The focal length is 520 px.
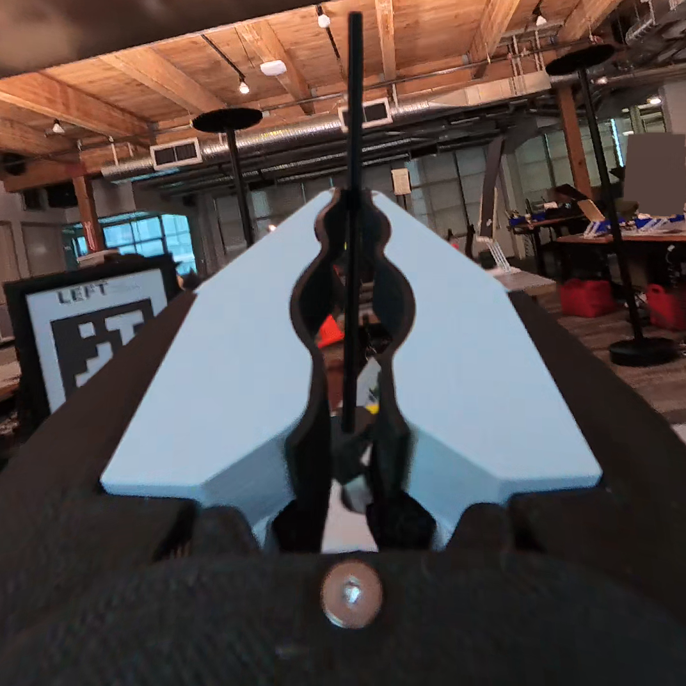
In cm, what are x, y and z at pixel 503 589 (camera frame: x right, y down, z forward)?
(1.6, 2.3, 5.6)

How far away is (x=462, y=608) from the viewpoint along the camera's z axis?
0.181ft

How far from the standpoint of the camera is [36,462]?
0.073 metres

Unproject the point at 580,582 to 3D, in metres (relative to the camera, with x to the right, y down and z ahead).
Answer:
(0.024, 0.022, 0.057)

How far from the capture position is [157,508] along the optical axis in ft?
0.224

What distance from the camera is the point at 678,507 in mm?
65

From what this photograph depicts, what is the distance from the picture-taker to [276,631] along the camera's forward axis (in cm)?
5.5

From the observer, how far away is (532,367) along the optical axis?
81 mm

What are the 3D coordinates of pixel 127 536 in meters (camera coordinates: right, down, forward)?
(-0.024, 0.020, 0.066)

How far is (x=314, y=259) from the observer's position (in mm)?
102

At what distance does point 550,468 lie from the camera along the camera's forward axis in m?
0.069

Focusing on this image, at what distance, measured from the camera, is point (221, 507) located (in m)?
0.068
